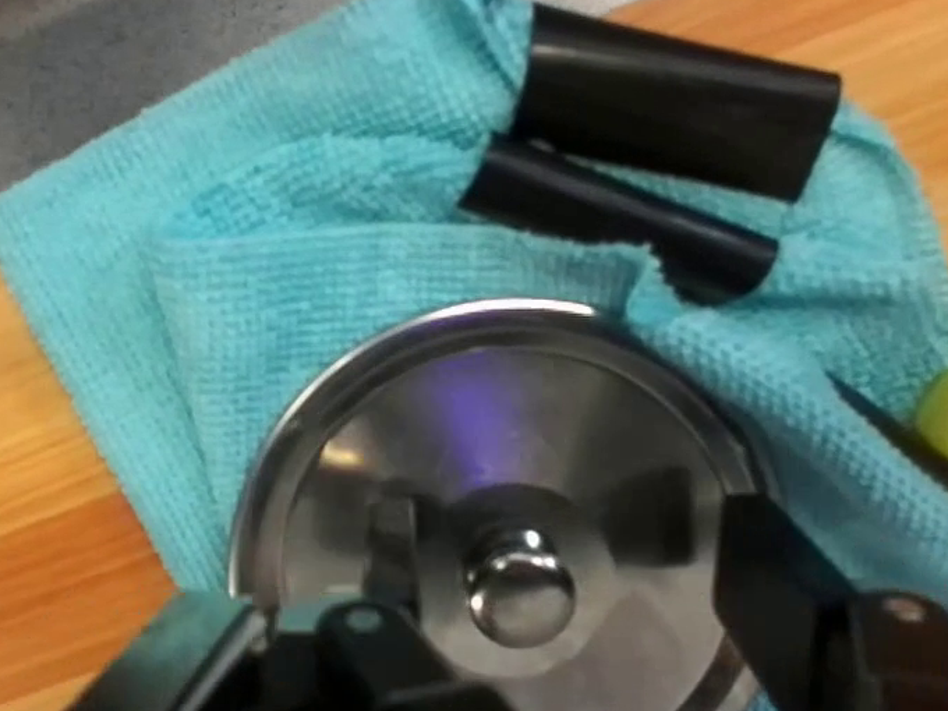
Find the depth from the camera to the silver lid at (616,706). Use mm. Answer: 189
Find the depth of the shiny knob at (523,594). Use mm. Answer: 175
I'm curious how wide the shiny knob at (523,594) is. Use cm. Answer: 1.8
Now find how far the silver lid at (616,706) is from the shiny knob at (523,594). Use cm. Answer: 3.2
